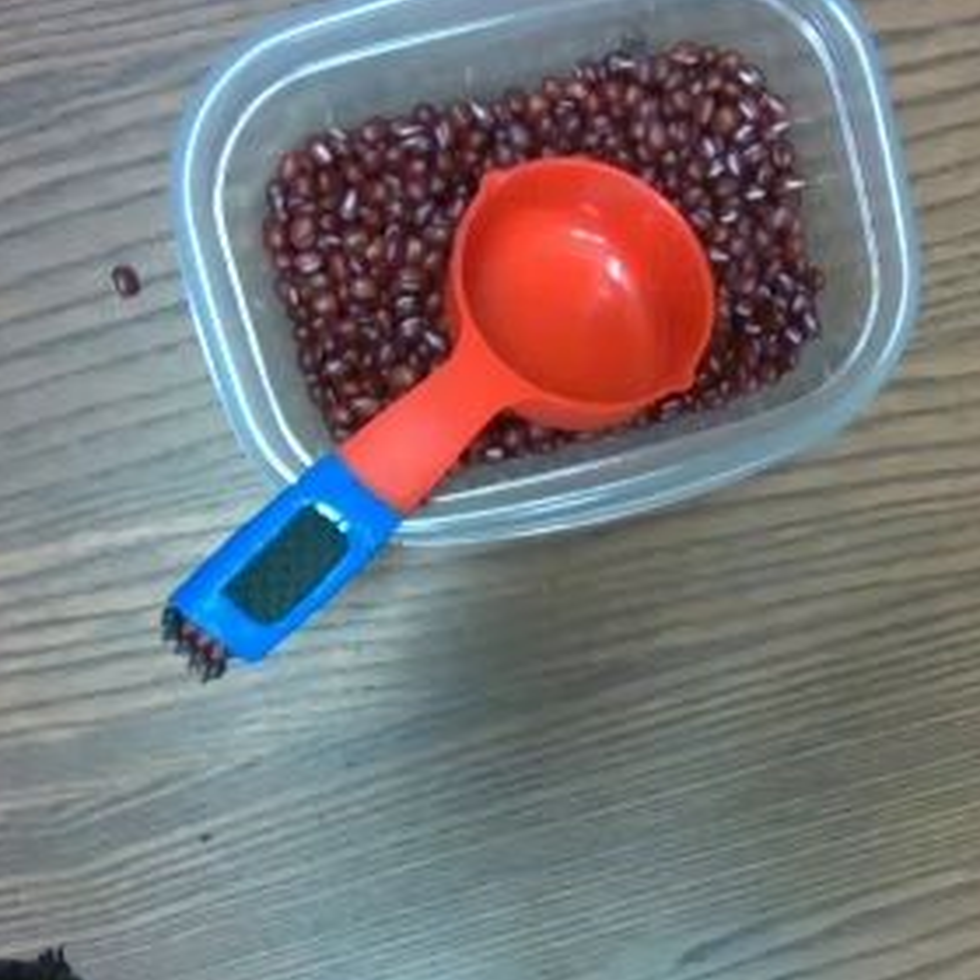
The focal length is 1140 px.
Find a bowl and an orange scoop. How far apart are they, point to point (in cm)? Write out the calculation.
Bowl: at (400, 47), depth ≈ 24.6 cm
Orange scoop: at (579, 292), depth ≈ 27.2 cm
Offset in the image plane ≈ 6.0 cm
Depth offset = 27.2 − 24.6 = 2.6 cm
Total distance = √(offset in the image plane² + depth offset²) = √(6.0² + 2.6²) = 6.5 cm
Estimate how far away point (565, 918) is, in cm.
35.0
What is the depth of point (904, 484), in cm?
34.3
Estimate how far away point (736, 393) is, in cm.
29.6
